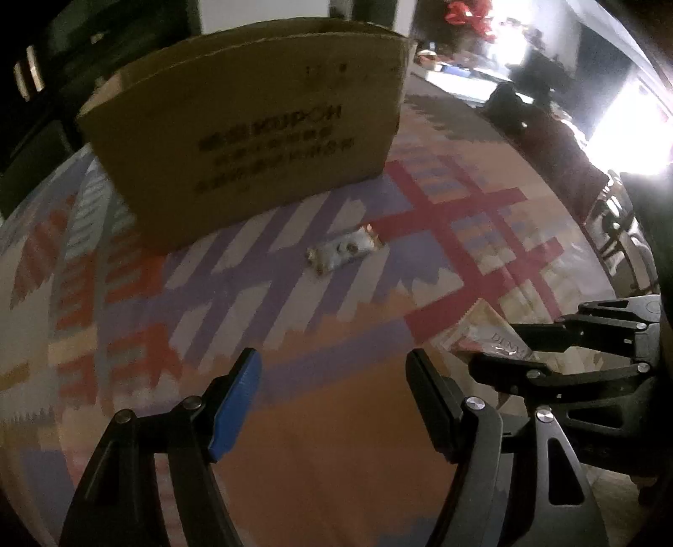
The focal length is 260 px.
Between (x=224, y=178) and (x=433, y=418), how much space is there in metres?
0.191

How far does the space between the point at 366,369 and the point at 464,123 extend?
0.438 m

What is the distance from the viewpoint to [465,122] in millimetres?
348

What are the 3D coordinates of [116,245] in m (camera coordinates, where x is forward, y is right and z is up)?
(0.202, -0.233, 0.043)

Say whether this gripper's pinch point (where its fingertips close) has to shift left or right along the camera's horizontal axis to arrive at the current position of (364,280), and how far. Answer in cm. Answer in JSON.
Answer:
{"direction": "right", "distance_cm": 2.4}

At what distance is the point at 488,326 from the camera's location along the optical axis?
14.5 centimetres

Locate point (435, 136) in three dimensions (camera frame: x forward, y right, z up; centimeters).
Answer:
(30.9, 14.9, 21.8)

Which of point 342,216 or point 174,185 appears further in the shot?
point 342,216

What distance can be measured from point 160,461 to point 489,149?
548mm

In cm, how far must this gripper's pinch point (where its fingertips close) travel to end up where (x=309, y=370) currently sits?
4.7

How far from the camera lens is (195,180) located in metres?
0.153

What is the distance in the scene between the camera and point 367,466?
14.1cm

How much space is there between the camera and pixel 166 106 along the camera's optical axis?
0.313 feet

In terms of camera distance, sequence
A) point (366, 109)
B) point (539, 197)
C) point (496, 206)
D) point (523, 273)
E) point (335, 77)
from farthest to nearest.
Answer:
1. point (539, 197)
2. point (496, 206)
3. point (523, 273)
4. point (366, 109)
5. point (335, 77)

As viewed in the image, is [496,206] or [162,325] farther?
[496,206]

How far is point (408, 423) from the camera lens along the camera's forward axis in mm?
155

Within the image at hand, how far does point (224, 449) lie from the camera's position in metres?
0.066

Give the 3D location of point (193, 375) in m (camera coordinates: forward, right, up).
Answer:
(0.159, -0.101, -0.065)

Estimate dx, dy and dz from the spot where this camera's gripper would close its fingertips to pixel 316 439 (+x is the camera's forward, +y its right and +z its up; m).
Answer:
(0.018, -0.011, -0.066)

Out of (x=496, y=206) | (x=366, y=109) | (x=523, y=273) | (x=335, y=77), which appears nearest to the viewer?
(x=335, y=77)

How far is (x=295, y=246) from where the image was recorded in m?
0.210

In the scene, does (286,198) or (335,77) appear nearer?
(335,77)

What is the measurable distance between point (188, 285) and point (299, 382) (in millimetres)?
119

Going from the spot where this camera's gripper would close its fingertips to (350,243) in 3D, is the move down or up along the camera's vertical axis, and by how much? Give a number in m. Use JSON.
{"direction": "up", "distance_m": 0.068}

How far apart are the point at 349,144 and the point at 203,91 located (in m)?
0.127

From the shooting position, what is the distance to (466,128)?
1.110 feet

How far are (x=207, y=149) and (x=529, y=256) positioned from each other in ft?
1.047
